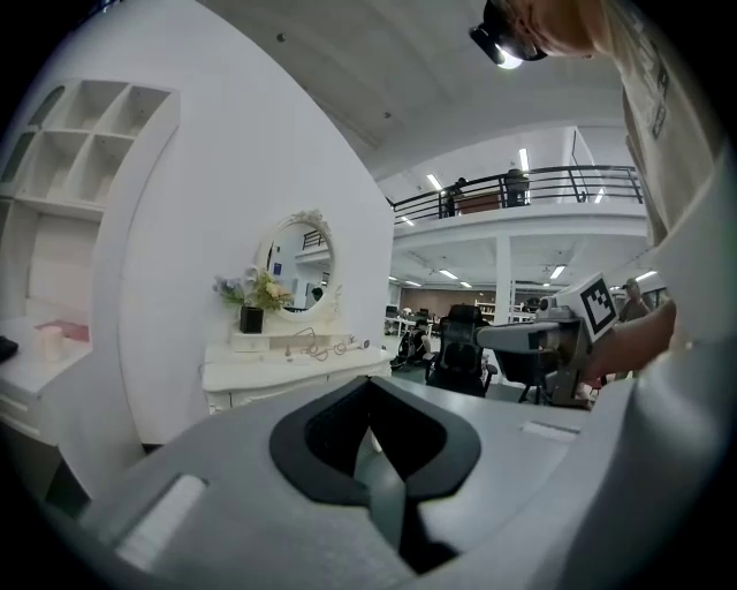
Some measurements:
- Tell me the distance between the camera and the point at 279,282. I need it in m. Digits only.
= 0.98
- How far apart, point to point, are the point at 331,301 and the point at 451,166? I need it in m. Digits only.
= 5.48
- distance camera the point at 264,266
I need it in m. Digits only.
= 0.86
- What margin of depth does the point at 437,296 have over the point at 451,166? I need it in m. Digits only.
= 1.92
